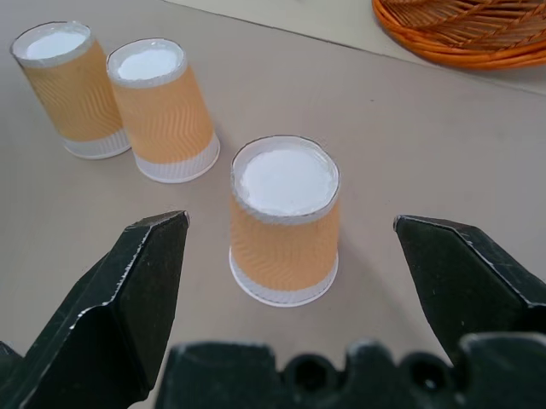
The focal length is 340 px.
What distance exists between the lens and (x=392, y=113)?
30.2 centimetres

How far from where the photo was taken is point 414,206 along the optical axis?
0.241 meters

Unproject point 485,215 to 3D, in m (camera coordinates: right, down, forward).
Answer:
(0.154, 0.009, 0.234)

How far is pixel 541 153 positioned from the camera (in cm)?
26.7

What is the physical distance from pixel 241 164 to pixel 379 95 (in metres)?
0.213

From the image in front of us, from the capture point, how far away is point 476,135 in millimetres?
282

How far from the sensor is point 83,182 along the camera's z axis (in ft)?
0.862

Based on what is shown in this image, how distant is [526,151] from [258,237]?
0.245 meters

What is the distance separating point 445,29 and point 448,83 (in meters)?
0.052

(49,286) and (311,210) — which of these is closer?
(311,210)

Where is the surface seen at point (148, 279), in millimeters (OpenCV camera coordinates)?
(-25, 16, 70)

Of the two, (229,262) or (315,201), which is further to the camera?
(229,262)

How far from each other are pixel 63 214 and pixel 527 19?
414 millimetres

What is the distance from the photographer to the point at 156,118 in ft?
0.766

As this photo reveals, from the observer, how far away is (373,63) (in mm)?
350

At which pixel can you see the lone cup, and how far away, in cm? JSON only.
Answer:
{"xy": [285, 218], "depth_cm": 15.3}

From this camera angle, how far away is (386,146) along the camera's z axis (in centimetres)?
27.8

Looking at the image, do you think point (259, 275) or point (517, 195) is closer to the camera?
point (259, 275)
